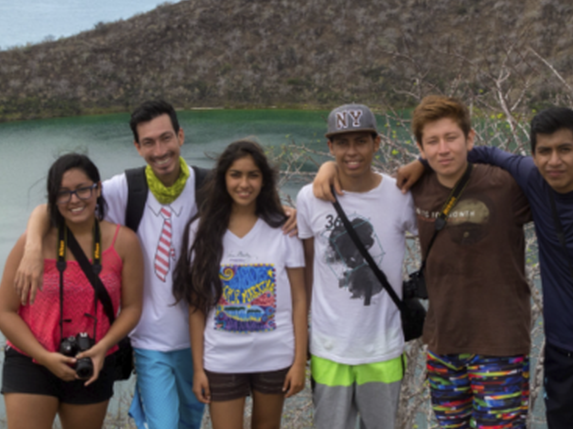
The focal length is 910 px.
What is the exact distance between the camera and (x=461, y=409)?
3662 millimetres

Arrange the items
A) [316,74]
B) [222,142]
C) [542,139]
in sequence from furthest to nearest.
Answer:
[316,74]
[222,142]
[542,139]

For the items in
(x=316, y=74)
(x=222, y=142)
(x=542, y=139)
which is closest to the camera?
(x=542, y=139)

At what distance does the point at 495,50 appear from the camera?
36.9 meters

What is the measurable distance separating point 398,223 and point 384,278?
221mm

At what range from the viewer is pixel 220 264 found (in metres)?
3.64

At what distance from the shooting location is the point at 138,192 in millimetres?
3782

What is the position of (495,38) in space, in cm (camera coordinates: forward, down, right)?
(3718, -735, 872)

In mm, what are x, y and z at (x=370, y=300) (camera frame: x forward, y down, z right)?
(3588, 334, 334)

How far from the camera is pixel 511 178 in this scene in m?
3.48

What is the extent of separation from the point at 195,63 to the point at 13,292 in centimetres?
3578

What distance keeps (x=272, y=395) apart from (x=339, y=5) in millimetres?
37126

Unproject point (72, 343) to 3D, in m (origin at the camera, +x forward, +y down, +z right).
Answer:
(3.52, 0.49, -0.81)

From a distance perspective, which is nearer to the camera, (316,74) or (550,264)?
(550,264)

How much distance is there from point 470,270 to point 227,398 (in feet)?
3.60

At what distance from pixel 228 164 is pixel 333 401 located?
3.41ft

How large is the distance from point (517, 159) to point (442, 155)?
1.22 ft

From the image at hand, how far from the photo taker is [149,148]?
12.0 feet

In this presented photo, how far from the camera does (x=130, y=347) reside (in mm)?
3773

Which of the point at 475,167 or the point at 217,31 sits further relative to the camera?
the point at 217,31

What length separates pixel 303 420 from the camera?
1057 centimetres

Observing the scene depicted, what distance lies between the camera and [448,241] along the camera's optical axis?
3.46 m

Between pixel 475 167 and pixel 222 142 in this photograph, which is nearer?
pixel 475 167
